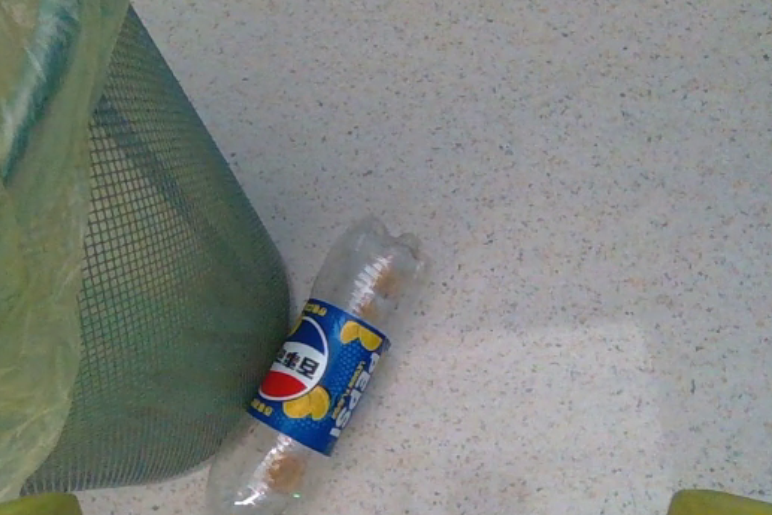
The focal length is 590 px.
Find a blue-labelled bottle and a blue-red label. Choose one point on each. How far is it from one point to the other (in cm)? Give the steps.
Blue-labelled bottle: at (266, 469), depth ≈ 32.1 cm
Blue-red label: at (312, 387), depth ≈ 32.6 cm
Gap in the image plane ≈ 5.1 cm
Depth gap = 32.6 − 32.1 = 0.5 cm
Distance = √(gap in the image plane² + depth gap²) = √(5.1² + 0.5²) = 5.1 cm
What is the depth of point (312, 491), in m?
0.37
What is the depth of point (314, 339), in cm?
33.3
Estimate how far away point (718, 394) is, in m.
0.34
